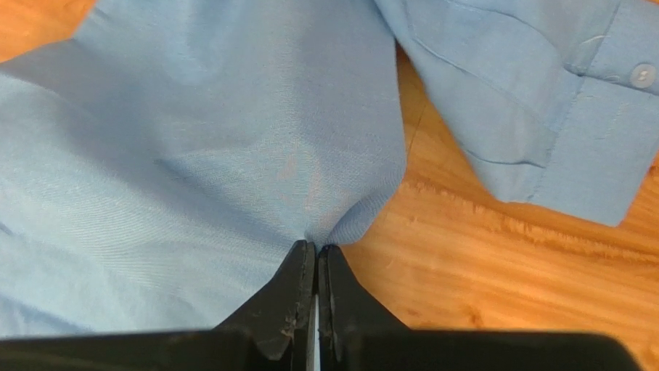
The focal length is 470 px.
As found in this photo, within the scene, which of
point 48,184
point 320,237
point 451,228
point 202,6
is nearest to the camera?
point 320,237

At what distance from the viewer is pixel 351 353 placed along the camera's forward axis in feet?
0.12

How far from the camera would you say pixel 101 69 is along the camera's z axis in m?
0.22

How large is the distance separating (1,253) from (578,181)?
29.6 cm

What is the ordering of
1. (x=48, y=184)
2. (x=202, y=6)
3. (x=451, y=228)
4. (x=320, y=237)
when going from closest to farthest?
(x=320, y=237)
(x=48, y=184)
(x=202, y=6)
(x=451, y=228)

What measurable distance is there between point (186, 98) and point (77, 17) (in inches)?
2.68

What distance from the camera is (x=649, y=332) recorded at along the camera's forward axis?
10.76 inches

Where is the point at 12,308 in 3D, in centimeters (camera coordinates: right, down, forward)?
(-17.0, 6.6, 24.4)

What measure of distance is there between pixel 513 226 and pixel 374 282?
0.08 meters

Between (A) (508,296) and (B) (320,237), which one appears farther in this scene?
(A) (508,296)

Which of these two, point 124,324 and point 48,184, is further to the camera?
point 124,324

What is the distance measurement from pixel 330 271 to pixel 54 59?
178 millimetres

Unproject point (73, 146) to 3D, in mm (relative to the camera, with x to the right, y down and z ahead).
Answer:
(-110, -17, 199)

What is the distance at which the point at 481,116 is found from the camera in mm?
228

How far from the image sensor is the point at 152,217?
202 millimetres

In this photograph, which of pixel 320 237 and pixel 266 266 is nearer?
pixel 320 237

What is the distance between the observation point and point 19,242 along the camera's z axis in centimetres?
22.7

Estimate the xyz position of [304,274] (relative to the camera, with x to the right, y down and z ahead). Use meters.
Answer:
(-0.006, 0.022, 0.112)

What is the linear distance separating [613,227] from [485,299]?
0.08m

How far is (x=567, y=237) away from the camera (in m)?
0.26

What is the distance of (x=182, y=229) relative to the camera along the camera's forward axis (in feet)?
0.67

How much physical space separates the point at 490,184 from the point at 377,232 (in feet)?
0.21

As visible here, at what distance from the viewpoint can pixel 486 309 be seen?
0.27m
